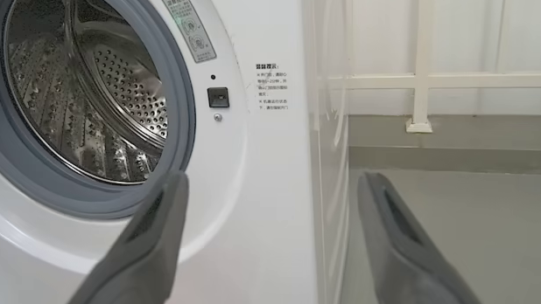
The range from the camera to point (374, 43) is 1.40 m.
The direct distance between point (25, 52) and point (391, 164) works out to 0.96 m.
Along the camera's viewing axis, point (509, 55) is 1.27 m out.
Out of point (366, 77) and point (301, 119), the one further from the camera is point (366, 77).
Point (445, 129) appears at a camera distance of 1.33 m.
Point (391, 164) lies at roughly 1.26 m from the camera.
The distance separating point (445, 129) and point (301, 119) is roughly 1.06 m.
The z-distance from the camera to point (25, 52) is 0.73 m.
